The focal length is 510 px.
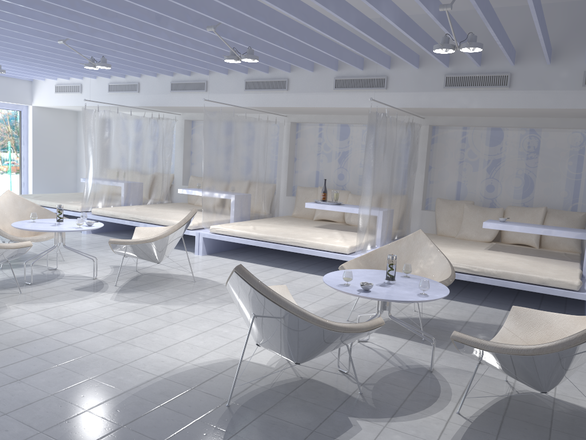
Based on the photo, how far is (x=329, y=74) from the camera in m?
6.57

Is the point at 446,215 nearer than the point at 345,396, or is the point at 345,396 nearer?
the point at 345,396

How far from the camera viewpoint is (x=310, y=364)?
329 centimetres

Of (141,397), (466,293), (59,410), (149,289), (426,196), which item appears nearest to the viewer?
(59,410)

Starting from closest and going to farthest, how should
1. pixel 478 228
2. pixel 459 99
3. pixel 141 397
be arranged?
pixel 141 397 < pixel 459 99 < pixel 478 228

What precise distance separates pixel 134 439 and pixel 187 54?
484 centimetres

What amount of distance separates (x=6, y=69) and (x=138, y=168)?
2721 mm

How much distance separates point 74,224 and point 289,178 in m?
3.91

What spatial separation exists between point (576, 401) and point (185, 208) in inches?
249

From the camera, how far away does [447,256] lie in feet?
17.3

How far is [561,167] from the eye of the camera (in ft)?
21.0

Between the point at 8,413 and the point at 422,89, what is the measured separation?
5202mm

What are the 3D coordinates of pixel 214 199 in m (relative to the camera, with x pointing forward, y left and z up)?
(6.71, 1.03, 0.27)

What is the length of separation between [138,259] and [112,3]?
2.94m

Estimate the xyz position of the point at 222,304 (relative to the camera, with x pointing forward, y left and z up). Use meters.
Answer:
(4.48, 0.62, -0.74)

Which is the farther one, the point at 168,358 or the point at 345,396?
the point at 168,358

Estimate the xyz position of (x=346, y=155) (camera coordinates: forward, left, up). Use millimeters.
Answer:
(7828, -825, 993)

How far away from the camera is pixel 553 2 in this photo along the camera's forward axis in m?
5.26

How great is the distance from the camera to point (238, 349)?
3462 millimetres

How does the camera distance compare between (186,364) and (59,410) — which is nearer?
(59,410)

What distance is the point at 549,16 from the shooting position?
208 inches

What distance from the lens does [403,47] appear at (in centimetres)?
544

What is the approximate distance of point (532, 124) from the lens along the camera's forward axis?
20.8 ft
